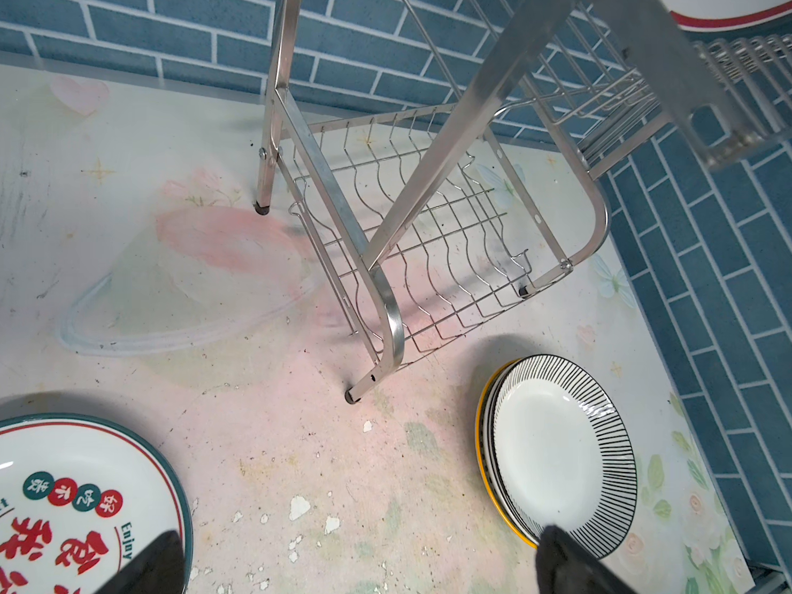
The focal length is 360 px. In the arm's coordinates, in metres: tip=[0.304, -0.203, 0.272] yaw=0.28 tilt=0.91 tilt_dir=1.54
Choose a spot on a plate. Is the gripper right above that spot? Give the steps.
Plate: pixel (9, 523)
Where the gripper would land: (251, 498)
Gap right in the picture ≈ -0.166 m
Gap up in the picture ≈ -0.014 m
Picture right, in the arm's axes = (cos(yaw), sin(yaw)) = (cos(0.28), sin(0.28)) = (0.961, 0.276)
Picture up, in the arm's axes = (-sin(yaw), cos(yaw)) = (-0.276, 0.961)
Move = gap right × picture right + gap up × picture up = -0.166 × (0.961, 0.276) + (-0.014) × (-0.276, 0.961) = (-0.156, -0.059) m
New position = tip + move = (0.304, -0.203) + (-0.156, -0.059) = (0.148, -0.262) m
Length of the move = √((-0.156)² + (-0.059)²) = 0.167 m
Lined up (within 0.02 m)? 0.167 ≥ 0.02, so no
